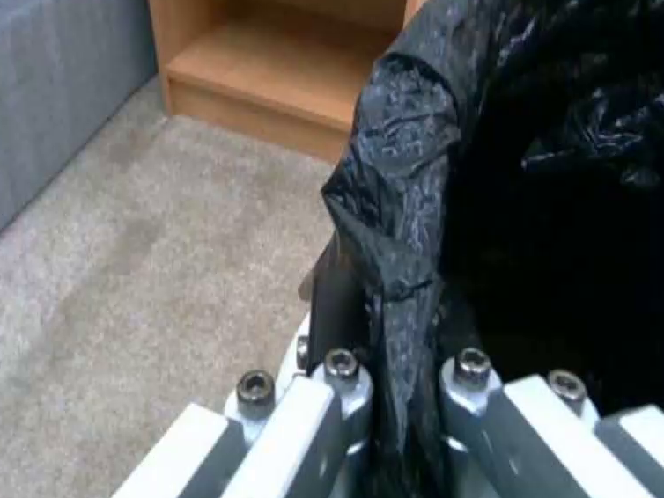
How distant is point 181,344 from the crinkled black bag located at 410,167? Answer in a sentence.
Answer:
Going straight from the crinkled black bag located at 410,167 to point 181,344 covers 417mm.
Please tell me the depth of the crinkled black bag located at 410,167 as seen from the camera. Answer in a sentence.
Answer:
Along the camera's viewing axis, the crinkled black bag located at 410,167 is 120mm out.
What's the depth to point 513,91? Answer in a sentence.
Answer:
The distance between the lens and point 513,91 is 176mm.
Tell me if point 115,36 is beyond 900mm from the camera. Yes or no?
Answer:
No.
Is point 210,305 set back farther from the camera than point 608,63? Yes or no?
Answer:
Yes.
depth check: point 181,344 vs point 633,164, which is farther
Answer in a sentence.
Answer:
Comparing point 181,344 with point 633,164, the object at greater depth is point 181,344.
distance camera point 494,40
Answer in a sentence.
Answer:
Point 494,40 has a depth from the camera of 149mm.
